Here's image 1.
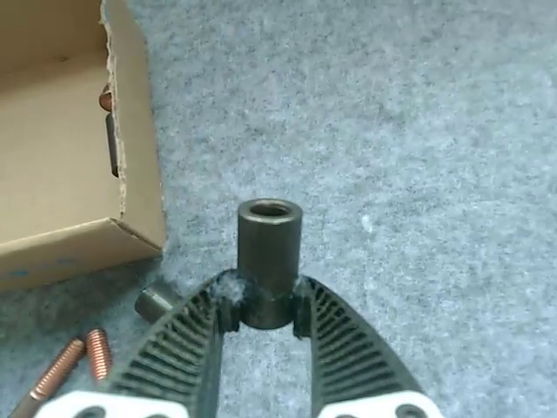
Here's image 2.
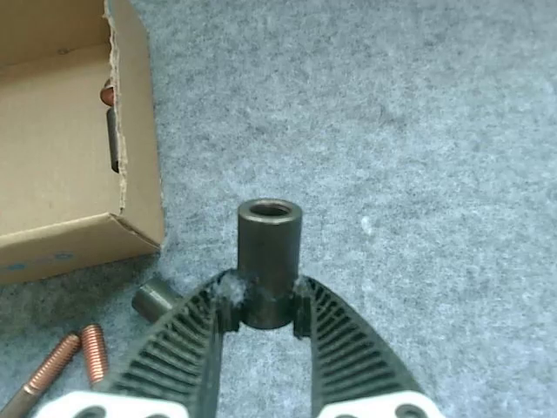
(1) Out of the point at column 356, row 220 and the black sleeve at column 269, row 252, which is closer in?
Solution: The black sleeve at column 269, row 252
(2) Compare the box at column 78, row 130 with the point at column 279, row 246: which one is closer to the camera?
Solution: The point at column 279, row 246
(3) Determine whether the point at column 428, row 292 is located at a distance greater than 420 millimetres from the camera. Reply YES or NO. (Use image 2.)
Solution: NO
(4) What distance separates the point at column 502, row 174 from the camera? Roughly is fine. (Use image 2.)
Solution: 196 millimetres
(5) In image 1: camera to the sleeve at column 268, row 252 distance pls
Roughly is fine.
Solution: 105 millimetres
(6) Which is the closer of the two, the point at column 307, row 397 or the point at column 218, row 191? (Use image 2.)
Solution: The point at column 307, row 397
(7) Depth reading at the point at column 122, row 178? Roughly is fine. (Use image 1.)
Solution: 165 millimetres
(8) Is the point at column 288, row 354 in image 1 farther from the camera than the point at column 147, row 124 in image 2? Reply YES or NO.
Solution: NO
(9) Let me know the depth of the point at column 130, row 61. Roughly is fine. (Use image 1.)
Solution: 211 millimetres
